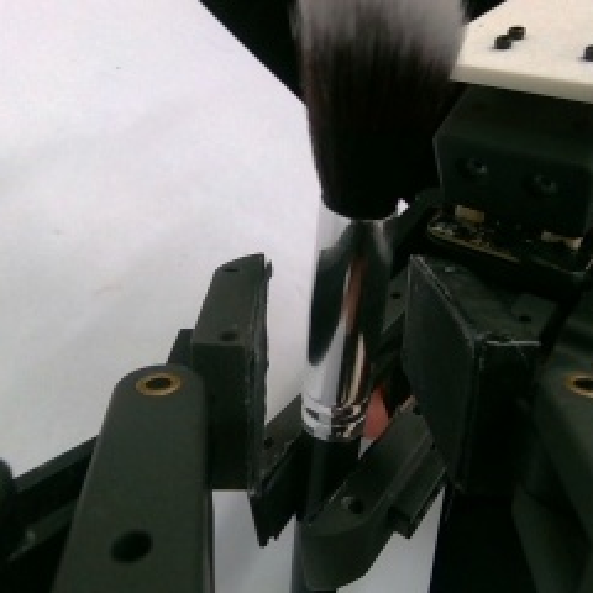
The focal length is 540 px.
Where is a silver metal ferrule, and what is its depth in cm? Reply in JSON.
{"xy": [354, 253], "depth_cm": 8.0}
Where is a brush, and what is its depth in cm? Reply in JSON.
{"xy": [376, 43], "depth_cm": 5.8}
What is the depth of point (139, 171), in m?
0.29
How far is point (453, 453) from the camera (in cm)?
7.9
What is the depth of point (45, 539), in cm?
6.4
